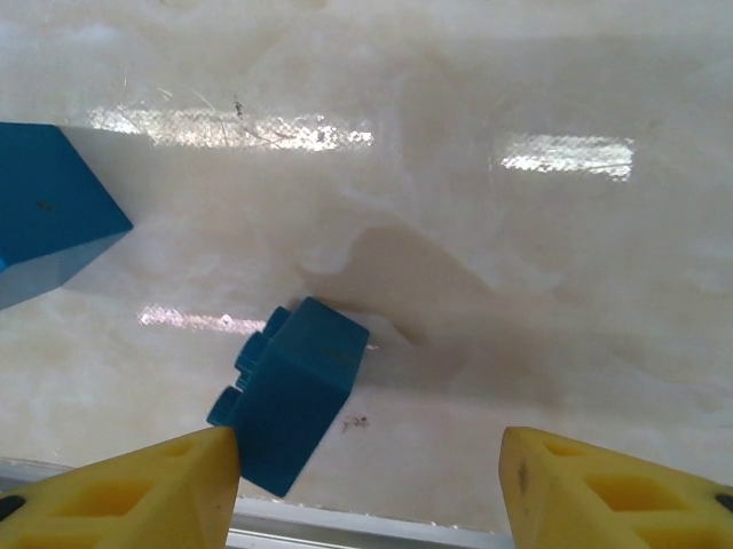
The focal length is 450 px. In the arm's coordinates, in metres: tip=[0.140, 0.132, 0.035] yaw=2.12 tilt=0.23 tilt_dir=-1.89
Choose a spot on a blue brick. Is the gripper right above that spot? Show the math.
Blue brick: pixel (299, 365)
Spot straight below the gripper: (384, 383)
Error right in the picture ≈ -0.014 m
Error up in the picture ≈ 0.019 m
Picture right, in the arm's axes = (cos(yaw), sin(yaw)) = (cos(2.12), sin(2.12)) = (-0.522, 0.853)
Picture up, in the arm's axes = (-sin(yaw), cos(yaw)) = (-0.853, -0.522)
Move = error right × picture right + error up × picture up = -0.014 × (-0.522, 0.853) + 0.019 × (-0.853, -0.522) = (-0.009, -0.022) m
Target = tip + move = (0.140, 0.132) + (-0.009, -0.022) = (0.131, 0.110) m
Distance to move = √((-0.009)² + (-0.022)²) = 0.024 m
Lined up (within 0.02 m)? 0.024 ≥ 0.02, so no
